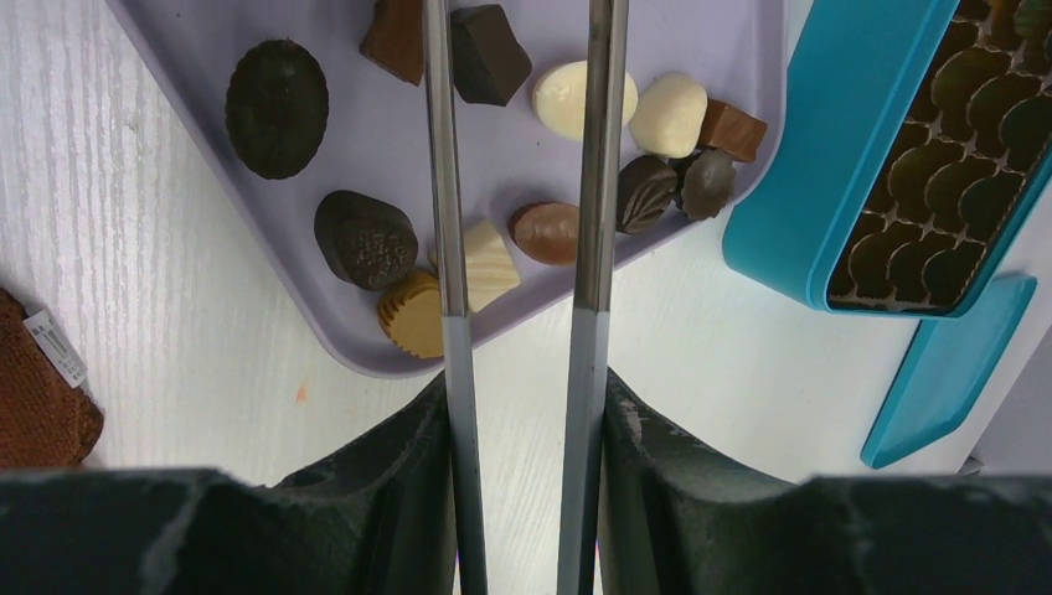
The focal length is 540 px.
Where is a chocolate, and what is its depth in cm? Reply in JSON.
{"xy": [547, 231], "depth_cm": 19.8}
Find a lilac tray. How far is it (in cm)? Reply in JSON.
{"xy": [187, 51], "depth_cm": 13.9}
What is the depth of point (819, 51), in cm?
23.7
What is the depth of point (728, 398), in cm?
34.9
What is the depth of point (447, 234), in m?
0.101
